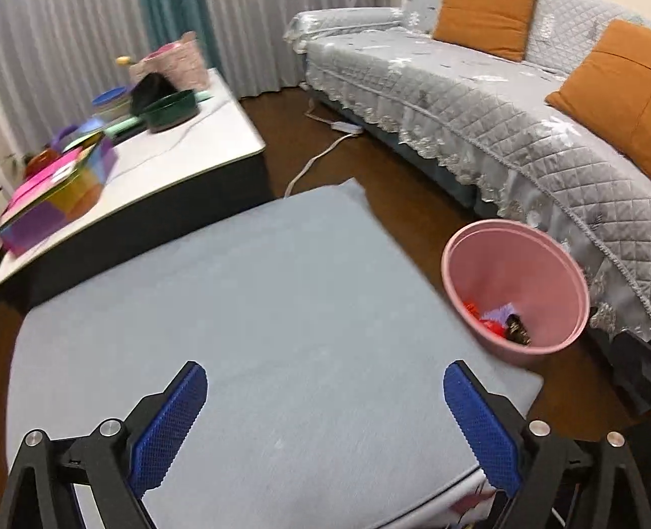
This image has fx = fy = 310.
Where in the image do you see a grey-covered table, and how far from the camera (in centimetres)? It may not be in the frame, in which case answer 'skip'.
<246, 312>, 35.8 centimeters
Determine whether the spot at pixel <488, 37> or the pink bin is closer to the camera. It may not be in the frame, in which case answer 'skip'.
The pink bin.
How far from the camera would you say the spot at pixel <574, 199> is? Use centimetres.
Around 44.6 centimeters.
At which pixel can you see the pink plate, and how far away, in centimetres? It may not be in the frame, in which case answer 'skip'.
skip
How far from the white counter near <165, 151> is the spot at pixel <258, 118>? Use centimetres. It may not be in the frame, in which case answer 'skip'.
Around 132.6 centimeters.
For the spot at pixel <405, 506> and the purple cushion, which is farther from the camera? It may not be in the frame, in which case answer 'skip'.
skip
